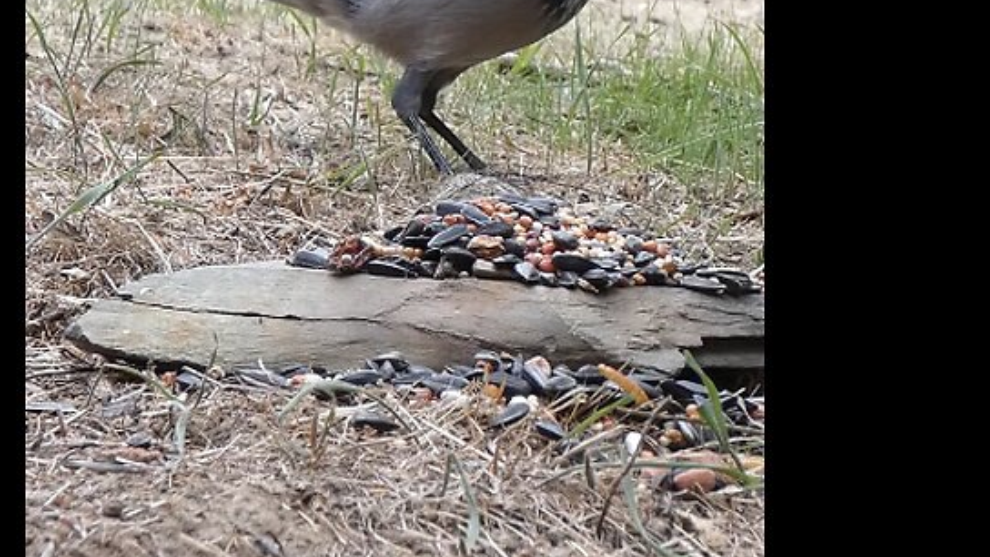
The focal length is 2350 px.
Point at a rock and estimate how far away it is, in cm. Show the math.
Position in the image: (410, 319)
Edges: (80, 319), (767, 324)
Apparent span = sqrt((767 - 80)^2 + (324 - 319)^2) = 687 px
True span: about 26.2 cm
Depth = focal length * true span / apparent span = 2350 * 26.2 / 687 = 89.6 cm
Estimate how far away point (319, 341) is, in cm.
88.7
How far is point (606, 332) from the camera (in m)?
0.900
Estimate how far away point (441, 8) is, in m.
1.153
